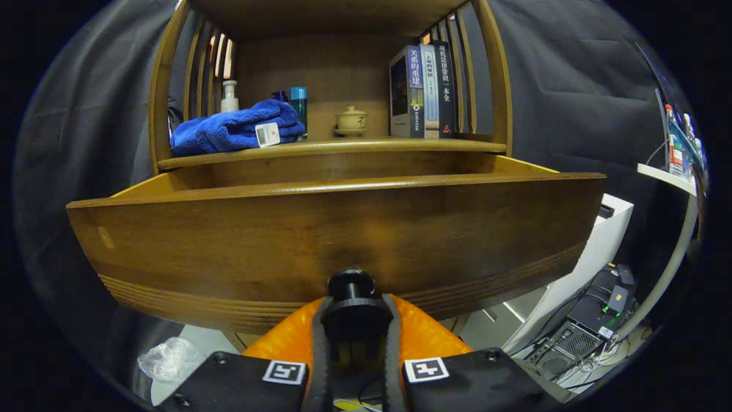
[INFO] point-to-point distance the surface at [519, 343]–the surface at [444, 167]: 700 millimeters
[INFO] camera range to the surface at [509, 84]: 308 millimeters
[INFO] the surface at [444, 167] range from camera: 428 millimeters
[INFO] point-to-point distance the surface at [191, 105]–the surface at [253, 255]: 443 millimeters
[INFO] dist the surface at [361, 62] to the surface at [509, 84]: 463 millimeters
